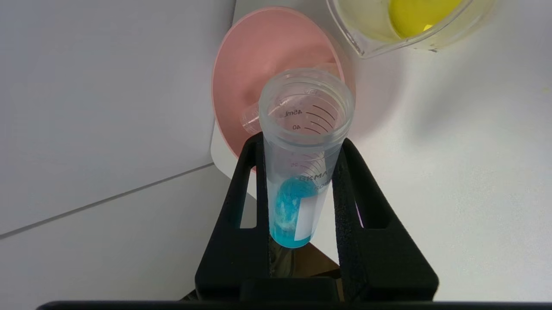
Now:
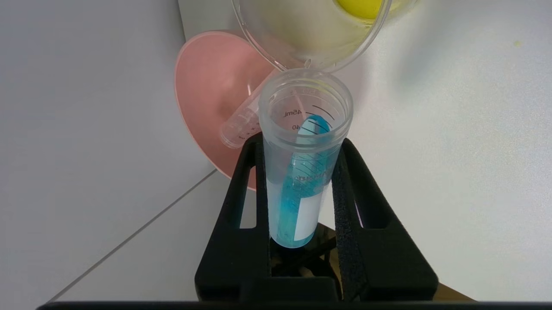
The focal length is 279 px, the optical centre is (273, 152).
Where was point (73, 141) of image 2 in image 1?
[100, 77]
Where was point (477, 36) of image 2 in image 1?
[510, 77]
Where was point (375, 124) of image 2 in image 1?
[393, 143]
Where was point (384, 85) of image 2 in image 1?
[412, 107]
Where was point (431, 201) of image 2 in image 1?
[429, 231]
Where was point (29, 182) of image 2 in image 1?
[42, 99]
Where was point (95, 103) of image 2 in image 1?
[134, 49]
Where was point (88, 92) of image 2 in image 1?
[132, 36]
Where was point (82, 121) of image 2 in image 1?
[115, 61]
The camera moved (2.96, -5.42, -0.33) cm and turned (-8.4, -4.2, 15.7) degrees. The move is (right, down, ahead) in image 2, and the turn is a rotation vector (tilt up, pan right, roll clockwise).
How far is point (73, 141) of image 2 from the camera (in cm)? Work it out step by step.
Same point in image 1: (100, 77)
Lens distortion: small
Without the rotation = (100, 77) rotated by (8.4, 4.2, -15.7) degrees = (102, 84)
Disparity in y = 84 - 141 = -57 px
Pixels from centre = 84 - 152 = -68 px
Depth = (focal length * move down - pixels from centre * move ahead) / disparity = (279 * (-5.42) - (-68) * (-0.33)) / (-57) = (-1512.18 - 22.44) / (-57) = -1534.62 / (-57) = 26.9 cm
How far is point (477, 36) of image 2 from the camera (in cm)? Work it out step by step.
Same point in image 1: (510, 77)
Lens distortion: small
Without the rotation = (510, 77) rotated by (8.4, 4.2, -15.7) degrees = (527, -51)
Disparity in y = -51 - 36 = -87 px
Pixels from centre = -51 - 152 = -203 px
Depth = (focal length * move down - pixels from centre * move ahead) / disparity = (279 * (-5.42) - (-203) * (-0.33)) / (-87) = (-1512.18 - 66.99) / (-87) = -1579.17 / (-87) = 18.2 cm
